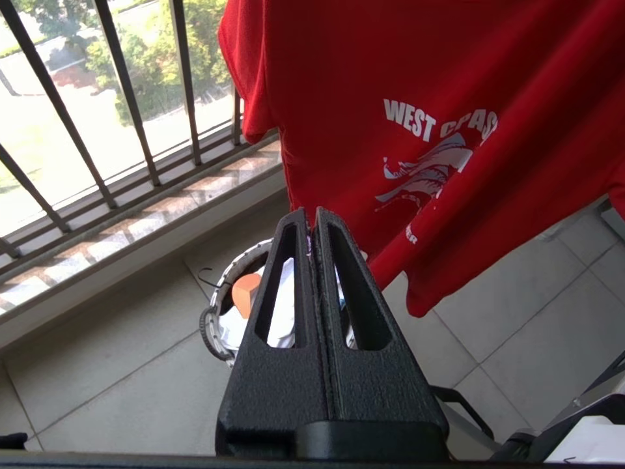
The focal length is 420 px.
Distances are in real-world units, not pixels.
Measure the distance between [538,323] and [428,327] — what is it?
0.386 m

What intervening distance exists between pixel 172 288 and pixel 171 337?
16.7 cm

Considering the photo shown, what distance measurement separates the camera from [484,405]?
4.534 ft

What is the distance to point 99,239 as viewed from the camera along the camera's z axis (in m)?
1.163

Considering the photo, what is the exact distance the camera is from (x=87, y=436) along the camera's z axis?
45.01 inches

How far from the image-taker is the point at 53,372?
3.946 feet

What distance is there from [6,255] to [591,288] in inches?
74.51

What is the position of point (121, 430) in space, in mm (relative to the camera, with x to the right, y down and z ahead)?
(-551, 567, 1166)

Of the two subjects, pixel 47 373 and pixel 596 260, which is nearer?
pixel 47 373

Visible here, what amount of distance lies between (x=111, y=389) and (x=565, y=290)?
1.567m

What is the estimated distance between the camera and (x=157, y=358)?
1271 millimetres

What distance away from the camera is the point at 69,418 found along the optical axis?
1155 millimetres

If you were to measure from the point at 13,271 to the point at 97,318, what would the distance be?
0.310 m

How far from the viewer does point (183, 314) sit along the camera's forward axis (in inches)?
52.92

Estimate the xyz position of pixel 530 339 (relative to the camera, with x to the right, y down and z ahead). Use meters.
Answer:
(0.731, 0.354, 1.496)

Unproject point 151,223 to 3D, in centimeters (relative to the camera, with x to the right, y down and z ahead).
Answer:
(-47.4, -3.4, 120.8)

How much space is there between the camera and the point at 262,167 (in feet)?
4.416

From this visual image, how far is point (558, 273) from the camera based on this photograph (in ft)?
5.313

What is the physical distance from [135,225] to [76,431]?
616 mm
